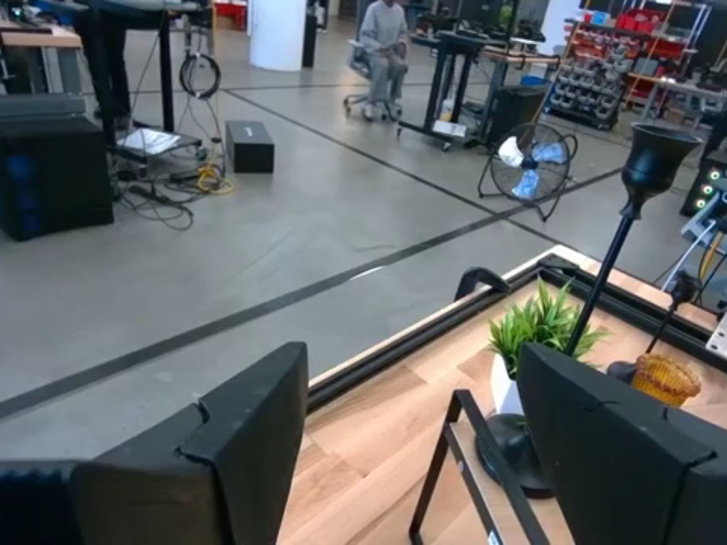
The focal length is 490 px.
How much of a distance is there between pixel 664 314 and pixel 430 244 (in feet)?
7.185

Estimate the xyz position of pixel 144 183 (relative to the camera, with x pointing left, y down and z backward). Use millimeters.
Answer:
(1427, -578, -3214)

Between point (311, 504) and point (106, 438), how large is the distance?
4.372 feet

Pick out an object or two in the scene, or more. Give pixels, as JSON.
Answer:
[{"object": "tall black holder", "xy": [602, 277]}]

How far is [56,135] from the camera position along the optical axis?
2319 mm

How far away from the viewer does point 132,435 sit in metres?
1.556

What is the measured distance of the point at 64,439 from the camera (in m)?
1.500

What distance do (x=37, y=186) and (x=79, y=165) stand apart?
21.5 centimetres

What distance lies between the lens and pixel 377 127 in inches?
196.03

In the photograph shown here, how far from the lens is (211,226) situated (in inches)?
111.94

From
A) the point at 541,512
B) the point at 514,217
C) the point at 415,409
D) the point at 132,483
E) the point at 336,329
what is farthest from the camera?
the point at 514,217

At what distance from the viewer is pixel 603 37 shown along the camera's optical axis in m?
4.430

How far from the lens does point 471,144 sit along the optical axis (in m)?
4.833

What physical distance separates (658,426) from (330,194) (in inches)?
135.79

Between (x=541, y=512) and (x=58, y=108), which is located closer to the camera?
(x=541, y=512)

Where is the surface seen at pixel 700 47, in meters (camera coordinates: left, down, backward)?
(-2.904, -1.939, -4.160)

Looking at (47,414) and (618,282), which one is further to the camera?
(47,414)

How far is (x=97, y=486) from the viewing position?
0.124 feet
